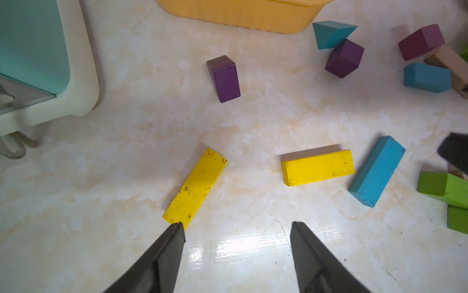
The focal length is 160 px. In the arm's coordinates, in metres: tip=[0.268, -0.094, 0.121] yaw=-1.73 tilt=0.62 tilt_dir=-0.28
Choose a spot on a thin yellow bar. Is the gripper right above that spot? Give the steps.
Thin yellow bar: at (194, 187)
Spot straight below the gripper: (228, 196)
Offset right in the picture ≈ -0.040 m
Offset up in the picture ≈ 0.013 m
Picture right, in the arm's axes = (cos(yaw), sin(yaw)) = (cos(-1.73), sin(-1.73)) = (-0.159, -0.987)
Picture up, in the arm's axes = (-sin(yaw), cos(yaw)) = (0.987, -0.159)
Move = offset right × picture right + offset up × picture up = -0.040 × (-0.159, -0.987) + 0.013 × (0.987, -0.159) = (0.019, 0.037) m
Target = tip + move = (0.268, -0.094) + (0.019, 0.037) = (0.287, -0.057) m
Length of the move = √(0.019² + 0.037²) = 0.042 m
Lined up (within 0.02 m)? 0.042 ≥ 0.02, so no
